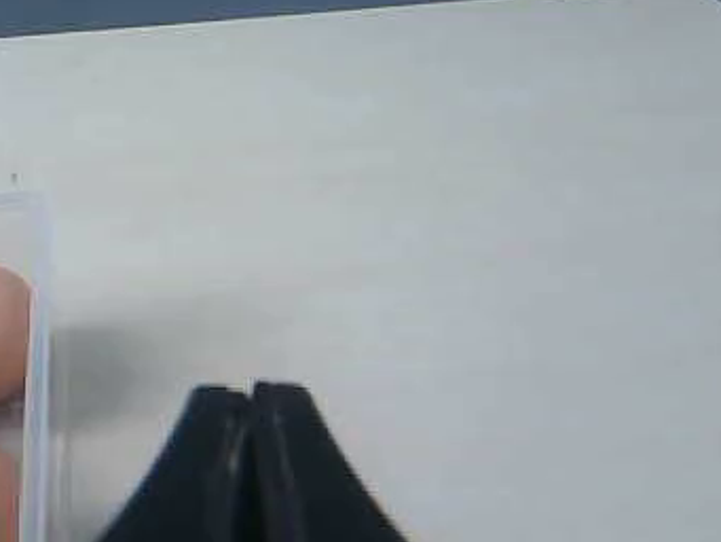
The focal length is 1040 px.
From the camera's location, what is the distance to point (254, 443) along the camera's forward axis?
0.333 feet

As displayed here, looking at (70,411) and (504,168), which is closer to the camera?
(70,411)

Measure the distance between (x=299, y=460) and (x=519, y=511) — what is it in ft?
0.861

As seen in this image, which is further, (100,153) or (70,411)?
(100,153)

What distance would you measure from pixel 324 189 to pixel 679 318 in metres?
0.164

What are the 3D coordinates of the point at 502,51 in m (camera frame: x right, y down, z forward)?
(0.082, -0.127, 0.607)

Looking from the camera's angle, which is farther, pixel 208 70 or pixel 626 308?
pixel 208 70

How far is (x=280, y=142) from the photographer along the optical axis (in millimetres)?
522

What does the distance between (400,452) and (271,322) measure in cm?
8.0

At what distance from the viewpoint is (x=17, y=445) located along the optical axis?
0.357 m

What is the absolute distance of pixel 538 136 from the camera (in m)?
0.534

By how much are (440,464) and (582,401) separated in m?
0.062

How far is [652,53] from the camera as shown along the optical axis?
609 mm

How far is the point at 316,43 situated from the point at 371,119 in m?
0.095

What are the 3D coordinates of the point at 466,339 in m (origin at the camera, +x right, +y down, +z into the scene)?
(0.040, 0.026, 0.412)

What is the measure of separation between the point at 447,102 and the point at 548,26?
0.115 meters

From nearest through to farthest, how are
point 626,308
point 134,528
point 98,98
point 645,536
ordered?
point 134,528 → point 645,536 → point 626,308 → point 98,98

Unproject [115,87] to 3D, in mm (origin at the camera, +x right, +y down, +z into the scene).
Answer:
(-136, -101, 564)

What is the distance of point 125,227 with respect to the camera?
461 mm

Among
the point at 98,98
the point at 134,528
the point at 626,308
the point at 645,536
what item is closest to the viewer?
the point at 134,528

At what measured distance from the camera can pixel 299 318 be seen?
0.418m

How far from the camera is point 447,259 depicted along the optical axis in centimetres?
45.2

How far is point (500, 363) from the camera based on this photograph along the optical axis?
402mm
